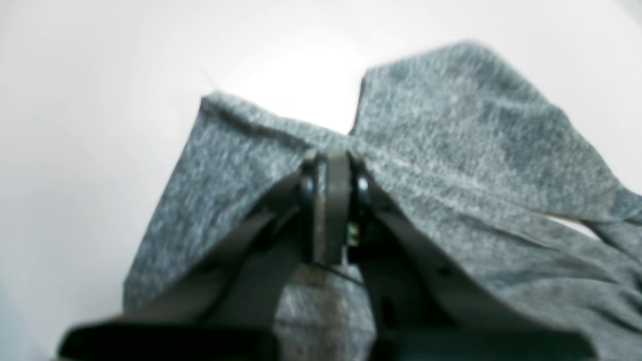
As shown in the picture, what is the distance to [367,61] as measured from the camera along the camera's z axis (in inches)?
7.01

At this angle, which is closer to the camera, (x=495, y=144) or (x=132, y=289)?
(x=132, y=289)

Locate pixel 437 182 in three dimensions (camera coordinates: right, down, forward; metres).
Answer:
(0.067, 0.000, 0.164)

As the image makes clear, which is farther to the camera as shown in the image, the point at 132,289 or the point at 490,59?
the point at 490,59

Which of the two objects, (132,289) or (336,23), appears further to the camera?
(336,23)

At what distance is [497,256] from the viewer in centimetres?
16.1

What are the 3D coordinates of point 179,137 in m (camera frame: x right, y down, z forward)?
(-0.081, -0.025, 0.149)

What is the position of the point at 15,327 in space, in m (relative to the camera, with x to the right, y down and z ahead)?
(-0.142, 0.066, 0.120)

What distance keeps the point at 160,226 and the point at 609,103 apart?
311 mm

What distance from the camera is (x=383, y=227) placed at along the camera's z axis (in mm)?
80

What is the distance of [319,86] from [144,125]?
10.1 centimetres

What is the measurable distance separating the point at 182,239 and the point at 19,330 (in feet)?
0.26

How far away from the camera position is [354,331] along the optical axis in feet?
0.46

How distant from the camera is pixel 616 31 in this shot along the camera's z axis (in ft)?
0.72

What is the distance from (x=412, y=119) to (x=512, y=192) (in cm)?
8.0

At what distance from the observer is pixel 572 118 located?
0.623 ft

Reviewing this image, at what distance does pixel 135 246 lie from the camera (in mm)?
134

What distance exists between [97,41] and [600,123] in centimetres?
33.5

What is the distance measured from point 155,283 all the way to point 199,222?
35mm

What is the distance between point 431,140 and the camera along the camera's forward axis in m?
0.17

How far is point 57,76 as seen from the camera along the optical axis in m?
0.15
